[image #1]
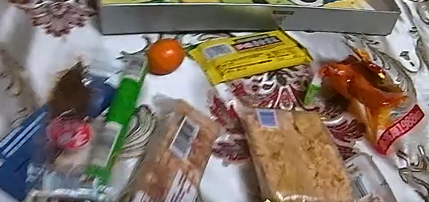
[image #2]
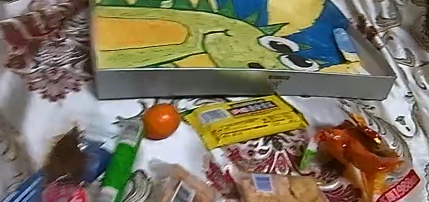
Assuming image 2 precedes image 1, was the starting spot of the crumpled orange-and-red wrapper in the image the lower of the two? yes
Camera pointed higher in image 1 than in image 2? no
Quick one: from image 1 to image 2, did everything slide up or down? down
